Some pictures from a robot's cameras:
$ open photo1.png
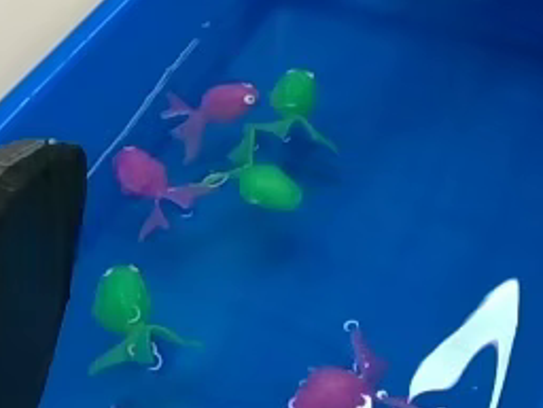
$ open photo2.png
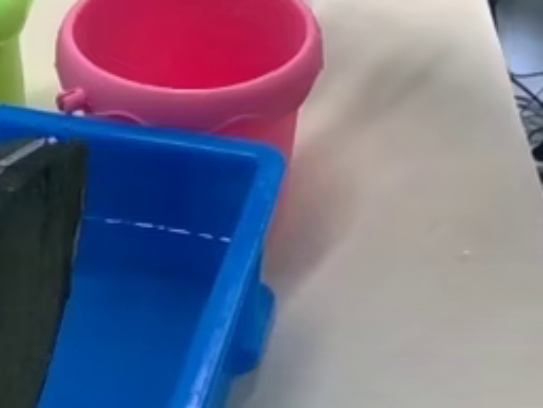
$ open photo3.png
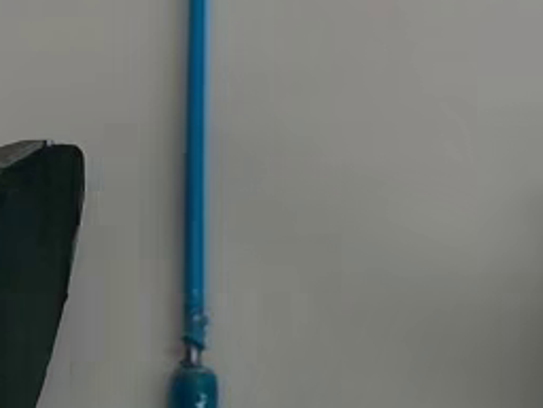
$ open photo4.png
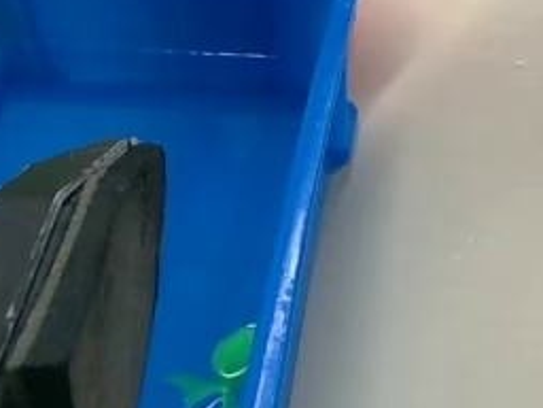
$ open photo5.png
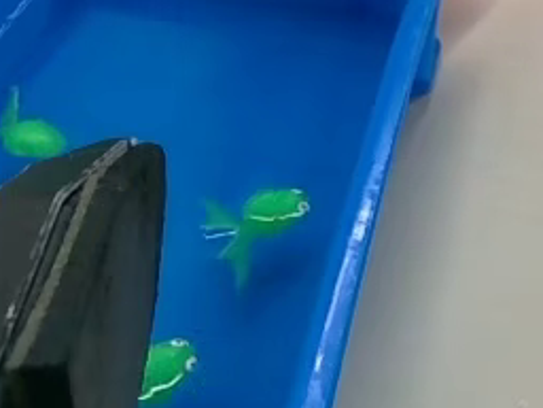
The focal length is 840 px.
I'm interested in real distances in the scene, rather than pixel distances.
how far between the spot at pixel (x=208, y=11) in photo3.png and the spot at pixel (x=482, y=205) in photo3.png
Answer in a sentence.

The distance separating the spot at pixel (x=208, y=11) in photo3.png and the spot at pixel (x=482, y=205) in photo3.png is roughly 4 centimetres.

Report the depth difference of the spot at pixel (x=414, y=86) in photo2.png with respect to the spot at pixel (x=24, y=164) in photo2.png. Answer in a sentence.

Compared with the spot at pixel (x=24, y=164) in photo2.png, the spot at pixel (x=414, y=86) in photo2.png is farther from the lens by 41 centimetres.

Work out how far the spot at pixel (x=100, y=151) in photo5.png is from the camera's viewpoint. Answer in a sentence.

Relative to the camera, the spot at pixel (x=100, y=151) in photo5.png sits at a depth of 8 centimetres.

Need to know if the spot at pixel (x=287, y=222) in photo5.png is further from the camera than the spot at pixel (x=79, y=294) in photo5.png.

Yes

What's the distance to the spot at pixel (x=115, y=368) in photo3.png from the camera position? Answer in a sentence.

The depth at the spot at pixel (x=115, y=368) in photo3.png is 10 centimetres.

